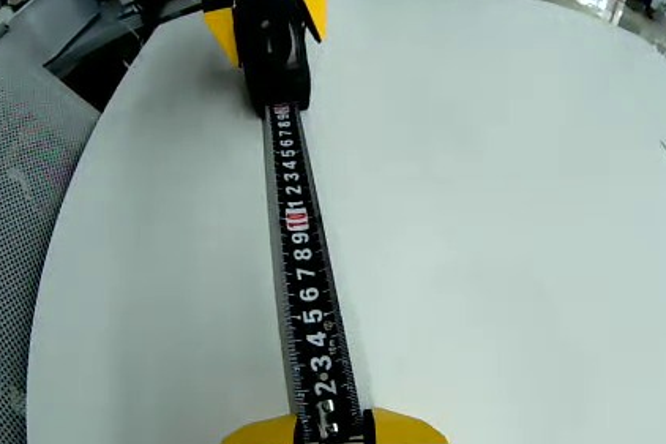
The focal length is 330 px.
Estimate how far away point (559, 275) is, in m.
0.147
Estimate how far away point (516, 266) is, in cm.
15.2
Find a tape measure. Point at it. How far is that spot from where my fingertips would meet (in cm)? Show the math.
Where the fingertips would meet: pixel (346, 401), depth ≈ 12.5 cm
Tape measure: pixel (316, 348), depth ≈ 12.9 cm
Forward = object depth − fingertip depth = 12.9 − 12.5 = 0.4 cm
Right of the fingertips ≈ -1.2 cm
Down from the fingertips ≈ -2.2 cm
Total distance = √(forward² + right² + down²) = √(0.4² + (-1.2)² + (-2.2)²) = 2.5 cm
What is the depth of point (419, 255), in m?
0.159
